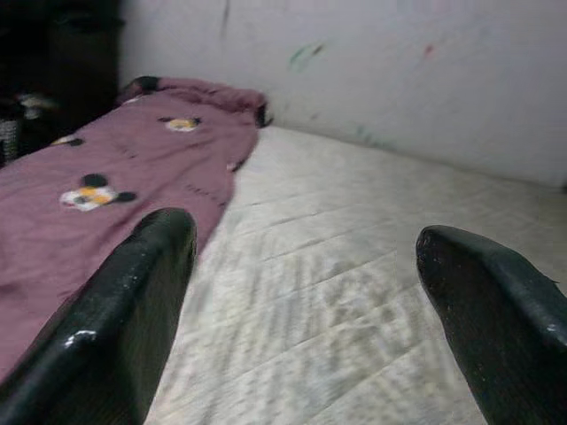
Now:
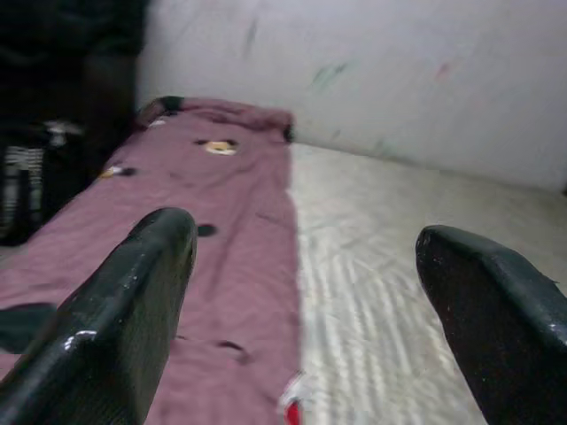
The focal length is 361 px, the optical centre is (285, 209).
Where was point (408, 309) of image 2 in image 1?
[313, 287]
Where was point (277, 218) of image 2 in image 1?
[207, 191]
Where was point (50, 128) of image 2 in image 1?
[24, 102]
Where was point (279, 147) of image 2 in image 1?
[248, 128]
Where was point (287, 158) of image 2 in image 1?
[254, 140]
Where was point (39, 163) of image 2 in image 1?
[14, 134]
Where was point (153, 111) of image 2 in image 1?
[132, 90]
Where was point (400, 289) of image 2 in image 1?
[314, 267]
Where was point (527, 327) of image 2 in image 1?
on the gripper
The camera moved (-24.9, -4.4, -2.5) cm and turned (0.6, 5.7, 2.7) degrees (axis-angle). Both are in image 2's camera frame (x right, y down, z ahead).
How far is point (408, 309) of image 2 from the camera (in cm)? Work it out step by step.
Same point in image 1: (313, 287)
Lens distortion: small
Without the rotation = (313, 287) rotated by (-0.6, -5.7, -2.7) degrees = (281, 290)
Shift in x = 281 - 408 = -127 px
Pixels from centre = 281 - 285 = -4 px
Depth = (focal length * move right - pixels from centre * move ahead) / shift = (361 * (-24.9) - (-4) * (-2.5)) / (-127) = (-8988.9 - 10) / (-127) = -8998.9 / (-127) = 70.9 cm
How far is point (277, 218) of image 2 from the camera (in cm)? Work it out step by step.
Same point in image 1: (207, 191)
Lens distortion: small
Without the rotation = (207, 191) rotated by (-0.6, -5.7, -2.7) degrees = (168, 199)
Shift in x = 168 - 277 = -109 px
Pixels from centre = 168 - 285 = -117 px
Depth = (focal length * move right - pixels from centre * move ahead) / shift = (361 * (-24.9) - (-117) * (-2.5)) / (-109) = (-8988.9 - 292.5) / (-109) = -9281.4 / (-109) = 85.2 cm
